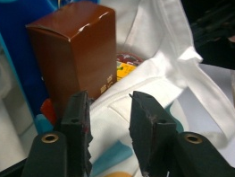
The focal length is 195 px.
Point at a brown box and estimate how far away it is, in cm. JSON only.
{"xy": [76, 51], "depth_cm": 14.7}
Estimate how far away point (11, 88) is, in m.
0.181
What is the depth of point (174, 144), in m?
0.073
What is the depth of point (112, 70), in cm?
19.6
